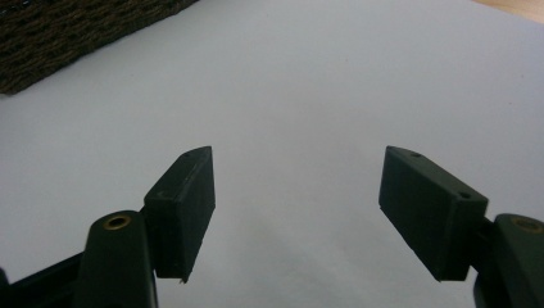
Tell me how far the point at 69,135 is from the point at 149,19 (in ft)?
0.51

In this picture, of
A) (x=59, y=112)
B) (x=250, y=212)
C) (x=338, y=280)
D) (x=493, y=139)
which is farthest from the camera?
(x=59, y=112)

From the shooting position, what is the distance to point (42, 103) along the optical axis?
0.25 meters

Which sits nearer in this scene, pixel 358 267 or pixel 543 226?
pixel 543 226

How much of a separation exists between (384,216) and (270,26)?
0.739 ft

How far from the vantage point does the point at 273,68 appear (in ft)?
0.86

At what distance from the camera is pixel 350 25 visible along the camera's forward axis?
29.4 centimetres

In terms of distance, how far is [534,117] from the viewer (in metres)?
0.22

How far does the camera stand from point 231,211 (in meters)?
0.19

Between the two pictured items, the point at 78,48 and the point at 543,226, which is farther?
the point at 78,48

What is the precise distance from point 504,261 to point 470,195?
1.7cm

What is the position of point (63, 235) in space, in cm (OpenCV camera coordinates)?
(-14.0, 5.5, 18.7)

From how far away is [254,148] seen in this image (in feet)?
0.71

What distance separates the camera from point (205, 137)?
0.22m

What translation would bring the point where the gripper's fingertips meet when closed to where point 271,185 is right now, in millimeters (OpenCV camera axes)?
(-9, 16, 87)

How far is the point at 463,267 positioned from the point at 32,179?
0.27 m

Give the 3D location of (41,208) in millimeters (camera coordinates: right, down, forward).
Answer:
(-165, 39, 198)

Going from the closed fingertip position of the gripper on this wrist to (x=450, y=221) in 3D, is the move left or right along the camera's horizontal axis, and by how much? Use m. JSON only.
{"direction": "right", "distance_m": 0.036}

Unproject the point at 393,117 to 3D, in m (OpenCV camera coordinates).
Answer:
(0.099, -0.029, 0.226)

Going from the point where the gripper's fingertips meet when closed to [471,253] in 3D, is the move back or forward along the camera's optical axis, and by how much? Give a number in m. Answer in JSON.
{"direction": "back", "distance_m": 0.042}

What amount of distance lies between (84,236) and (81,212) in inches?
0.75

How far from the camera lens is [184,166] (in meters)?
0.09

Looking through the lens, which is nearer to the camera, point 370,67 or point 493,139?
point 493,139

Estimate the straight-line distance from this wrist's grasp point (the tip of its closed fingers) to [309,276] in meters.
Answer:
0.09

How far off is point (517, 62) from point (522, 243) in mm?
278

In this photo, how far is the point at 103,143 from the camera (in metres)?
0.23

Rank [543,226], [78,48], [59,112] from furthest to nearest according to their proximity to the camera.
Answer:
[78,48], [59,112], [543,226]
